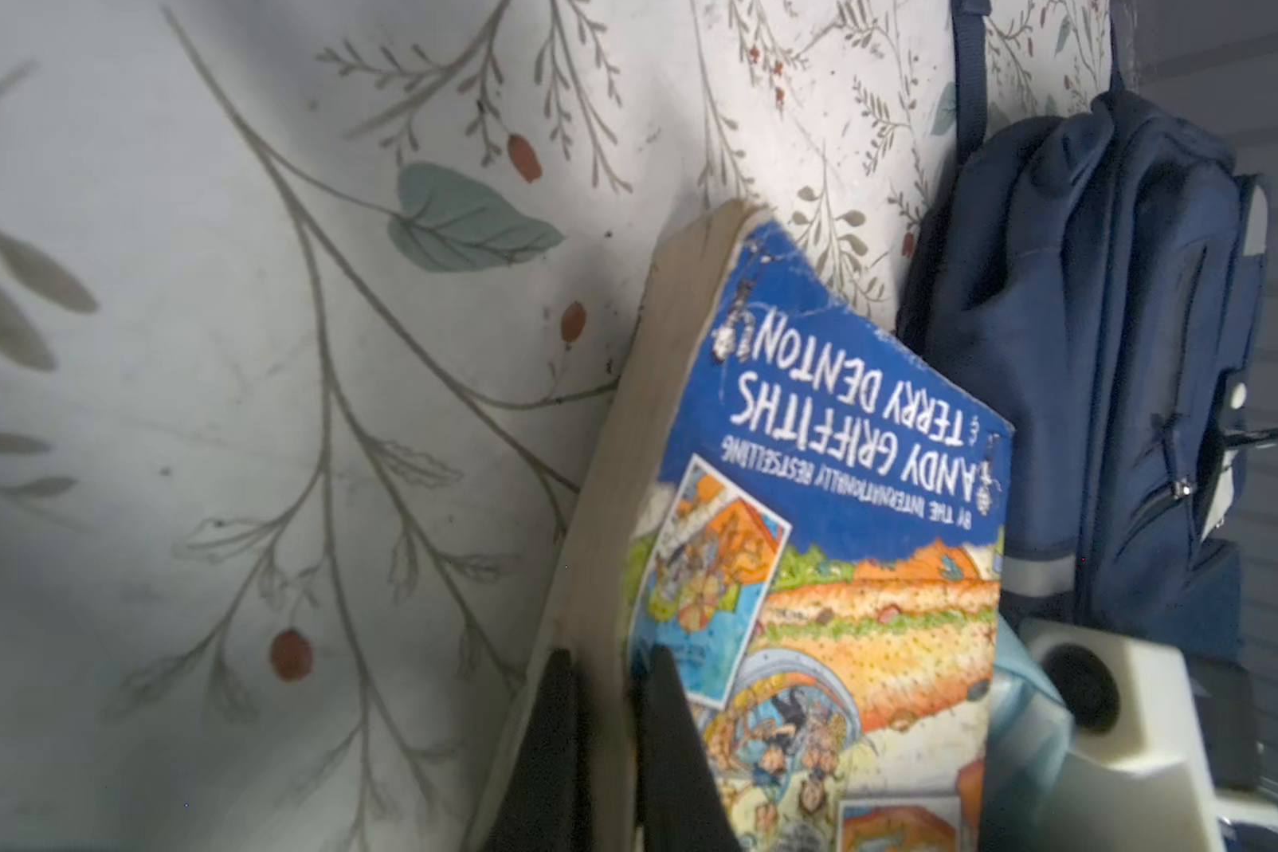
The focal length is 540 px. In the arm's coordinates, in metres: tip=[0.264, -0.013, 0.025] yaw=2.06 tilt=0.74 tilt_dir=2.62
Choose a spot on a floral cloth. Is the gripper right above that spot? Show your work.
Floral cloth: at (272, 166)
Spot straight below the gripper: (537, 629)
Error right in the image ≈ -0.043 m
Error up in the image ≈ 0.079 m
Image right, in the arm's axes = (cos(yaw), sin(yaw)) = (cos(2.06), sin(2.06)) = (-0.470, 0.883)
Image up, in the arm's axes = (-sin(yaw), cos(yaw)) = (-0.883, -0.470)
Move = error right × image right + error up × image up = -0.043 × (-0.470, 0.883) + 0.079 × (-0.883, -0.470) = (-0.050, -0.075) m
Goal = tip + move = (0.264, -0.013) + (-0.050, -0.075) = (0.214, -0.088) m
Distance to move = √((-0.050)² + (-0.075)²) = 0.090 m
Lined up (within 0.02 m)? 0.090 ≥ 0.02, so no
